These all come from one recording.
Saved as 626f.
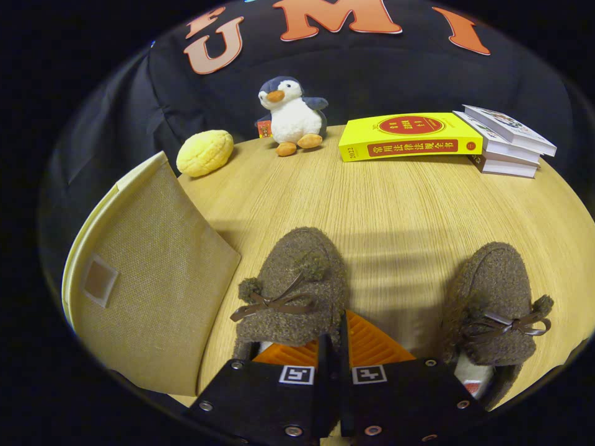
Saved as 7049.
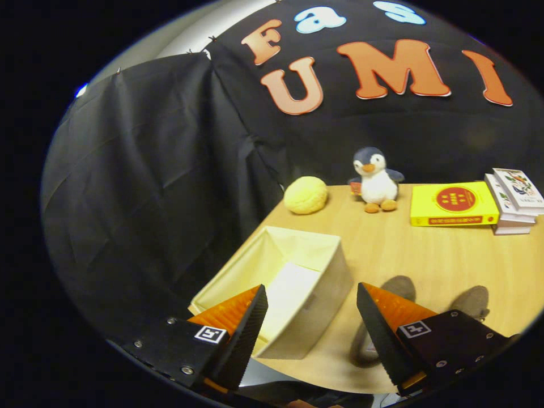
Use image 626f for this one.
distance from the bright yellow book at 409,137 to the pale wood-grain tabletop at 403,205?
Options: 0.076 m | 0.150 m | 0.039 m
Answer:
0.150 m
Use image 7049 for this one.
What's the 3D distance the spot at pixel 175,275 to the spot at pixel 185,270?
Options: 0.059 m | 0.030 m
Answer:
0.059 m
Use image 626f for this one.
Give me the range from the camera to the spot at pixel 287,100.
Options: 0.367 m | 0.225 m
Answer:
0.367 m
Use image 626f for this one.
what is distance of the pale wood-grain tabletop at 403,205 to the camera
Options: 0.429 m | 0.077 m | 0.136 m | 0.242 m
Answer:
0.242 m
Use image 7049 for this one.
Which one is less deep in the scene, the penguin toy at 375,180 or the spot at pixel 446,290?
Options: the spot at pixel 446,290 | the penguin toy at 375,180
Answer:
the spot at pixel 446,290
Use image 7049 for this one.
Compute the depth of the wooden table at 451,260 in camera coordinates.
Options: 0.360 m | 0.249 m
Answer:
0.249 m
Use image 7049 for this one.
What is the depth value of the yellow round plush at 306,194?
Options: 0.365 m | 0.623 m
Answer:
0.623 m
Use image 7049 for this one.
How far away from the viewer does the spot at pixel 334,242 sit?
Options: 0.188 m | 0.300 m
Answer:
0.300 m
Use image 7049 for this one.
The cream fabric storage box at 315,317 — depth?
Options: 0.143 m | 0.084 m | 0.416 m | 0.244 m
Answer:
0.244 m
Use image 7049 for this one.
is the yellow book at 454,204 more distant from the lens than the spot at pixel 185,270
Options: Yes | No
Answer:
No
